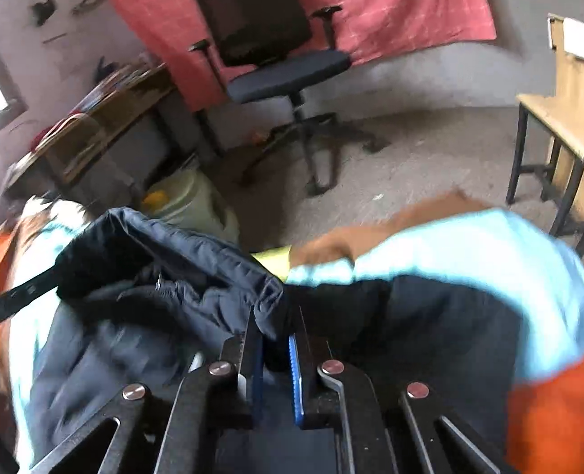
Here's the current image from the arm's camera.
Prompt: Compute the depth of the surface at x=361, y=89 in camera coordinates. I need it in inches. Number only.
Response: 53.5

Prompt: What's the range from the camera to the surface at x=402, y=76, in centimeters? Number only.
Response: 125.6

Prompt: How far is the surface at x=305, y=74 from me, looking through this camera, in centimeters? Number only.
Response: 83.4

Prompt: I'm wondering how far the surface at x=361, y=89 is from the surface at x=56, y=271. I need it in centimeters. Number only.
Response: 157.8

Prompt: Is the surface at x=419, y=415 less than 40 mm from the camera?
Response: no

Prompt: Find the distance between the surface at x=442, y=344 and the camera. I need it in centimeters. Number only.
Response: 16.3

